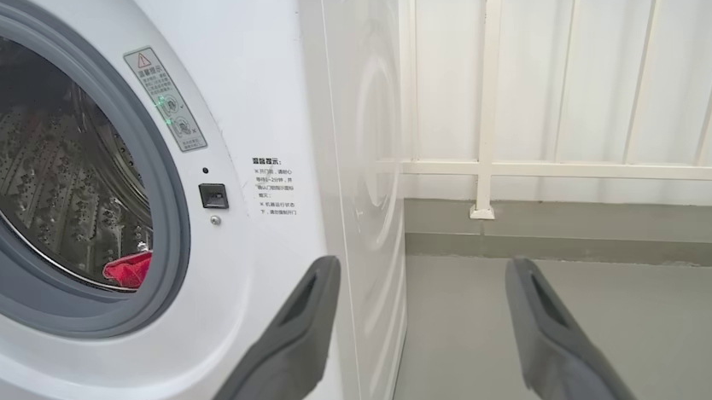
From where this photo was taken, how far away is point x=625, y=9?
~96.6cm.
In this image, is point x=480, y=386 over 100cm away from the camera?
No.
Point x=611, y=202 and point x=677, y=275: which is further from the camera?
Point x=611, y=202.
